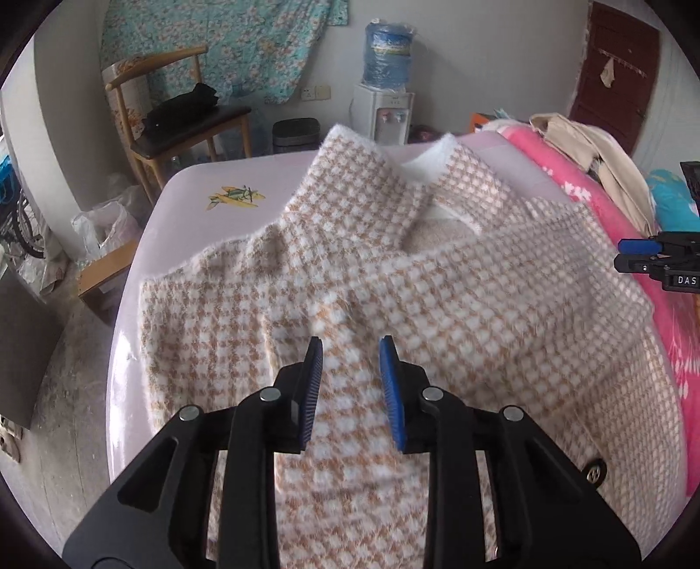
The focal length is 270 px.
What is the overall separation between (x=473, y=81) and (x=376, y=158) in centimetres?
185.9

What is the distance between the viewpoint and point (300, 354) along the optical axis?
146 millimetres

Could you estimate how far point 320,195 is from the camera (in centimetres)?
22.2

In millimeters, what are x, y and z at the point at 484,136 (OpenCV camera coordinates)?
(232, -249, 382)

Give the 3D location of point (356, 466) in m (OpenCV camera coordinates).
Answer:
(0.002, 0.086, 0.102)

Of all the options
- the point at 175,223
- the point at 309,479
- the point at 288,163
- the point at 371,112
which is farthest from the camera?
the point at 371,112

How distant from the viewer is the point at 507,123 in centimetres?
43.9

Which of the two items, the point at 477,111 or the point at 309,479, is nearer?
the point at 309,479

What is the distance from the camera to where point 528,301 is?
155mm

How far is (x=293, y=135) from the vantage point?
1.083 metres

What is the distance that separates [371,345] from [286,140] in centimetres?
119.0

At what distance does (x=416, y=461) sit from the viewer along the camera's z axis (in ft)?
0.345

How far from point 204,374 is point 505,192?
328 mm

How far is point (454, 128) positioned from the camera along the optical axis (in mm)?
1642

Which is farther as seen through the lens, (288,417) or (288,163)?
(288,163)

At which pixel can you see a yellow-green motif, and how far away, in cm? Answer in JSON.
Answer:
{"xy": [236, 197], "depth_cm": 28.2}

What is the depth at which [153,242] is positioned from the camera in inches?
9.20

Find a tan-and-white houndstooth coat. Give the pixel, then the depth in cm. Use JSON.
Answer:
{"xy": [437, 306], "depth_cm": 15.8}

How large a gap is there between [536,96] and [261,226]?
99.78 inches

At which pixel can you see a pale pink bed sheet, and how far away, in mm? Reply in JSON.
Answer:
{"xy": [205, 184], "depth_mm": 297}
